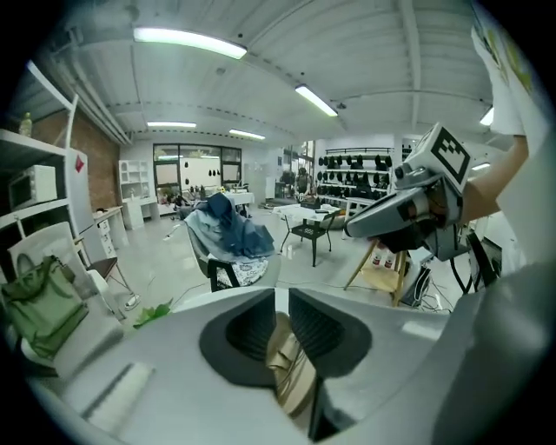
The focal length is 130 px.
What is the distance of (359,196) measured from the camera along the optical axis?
2403mm

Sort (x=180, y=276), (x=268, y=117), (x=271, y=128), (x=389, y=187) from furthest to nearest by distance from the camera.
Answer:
(x=271, y=128), (x=268, y=117), (x=389, y=187), (x=180, y=276)

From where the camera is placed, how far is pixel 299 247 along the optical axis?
2009 millimetres

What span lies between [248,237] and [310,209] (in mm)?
960

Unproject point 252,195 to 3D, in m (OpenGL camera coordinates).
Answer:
(-0.588, 0.619, -2.733)

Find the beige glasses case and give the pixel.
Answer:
(292,366)

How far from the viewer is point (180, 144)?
337.0 cm

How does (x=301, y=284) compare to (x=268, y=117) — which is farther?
(x=268, y=117)

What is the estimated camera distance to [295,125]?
11.006ft

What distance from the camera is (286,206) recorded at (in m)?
1.74

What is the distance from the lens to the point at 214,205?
2.360ft

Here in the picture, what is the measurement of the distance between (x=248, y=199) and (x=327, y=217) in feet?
6.04

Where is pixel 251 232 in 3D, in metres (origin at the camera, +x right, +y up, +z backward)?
(-0.198, -0.059, -0.901)

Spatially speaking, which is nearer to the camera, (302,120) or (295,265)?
(295,265)

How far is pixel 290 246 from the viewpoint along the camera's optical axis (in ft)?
6.68

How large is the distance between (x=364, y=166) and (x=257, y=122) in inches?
123.82

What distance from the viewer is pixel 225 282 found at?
0.58 meters

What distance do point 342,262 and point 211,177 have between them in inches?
194.60
